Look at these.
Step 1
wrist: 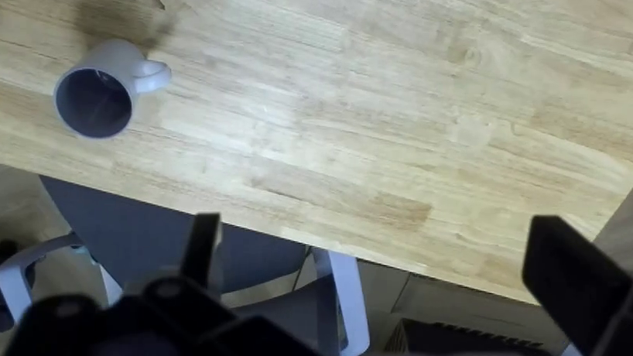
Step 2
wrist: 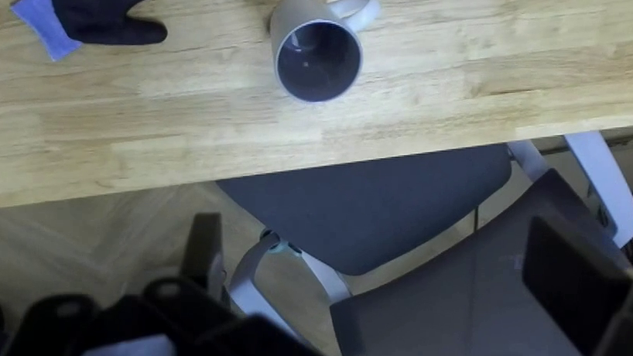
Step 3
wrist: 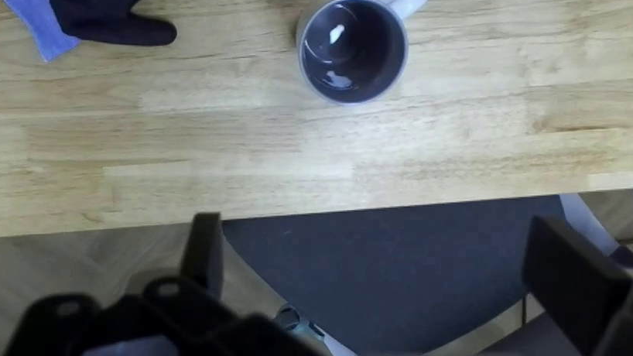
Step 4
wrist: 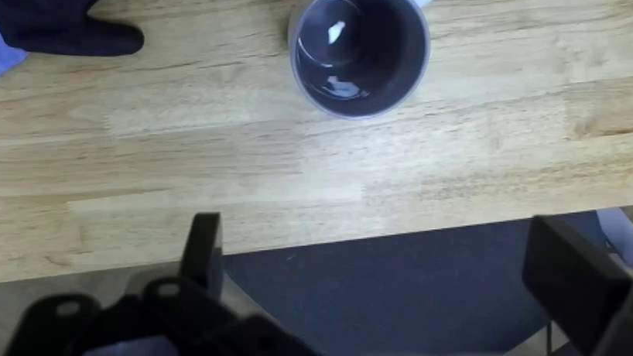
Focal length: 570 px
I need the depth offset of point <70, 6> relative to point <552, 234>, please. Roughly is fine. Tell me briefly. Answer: About 26 cm further away.
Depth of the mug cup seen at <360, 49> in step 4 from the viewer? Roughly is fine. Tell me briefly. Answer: It's about 46 cm away.
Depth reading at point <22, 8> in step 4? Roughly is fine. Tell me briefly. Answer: Maybe 41 cm.
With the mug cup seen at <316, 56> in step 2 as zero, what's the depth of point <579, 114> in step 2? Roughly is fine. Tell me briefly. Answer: Close to 13 cm.
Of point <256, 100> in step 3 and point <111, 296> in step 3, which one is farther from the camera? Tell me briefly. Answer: Point <111, 296> in step 3 is farther.
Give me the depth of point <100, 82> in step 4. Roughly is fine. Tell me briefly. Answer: It's about 45 cm away.
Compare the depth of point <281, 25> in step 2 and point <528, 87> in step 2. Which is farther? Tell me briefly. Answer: Probably point <528, 87> in step 2.
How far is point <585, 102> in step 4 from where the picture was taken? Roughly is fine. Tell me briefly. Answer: Maybe 51 cm.
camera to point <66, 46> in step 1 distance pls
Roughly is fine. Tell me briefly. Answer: I'd estimate 67 cm.
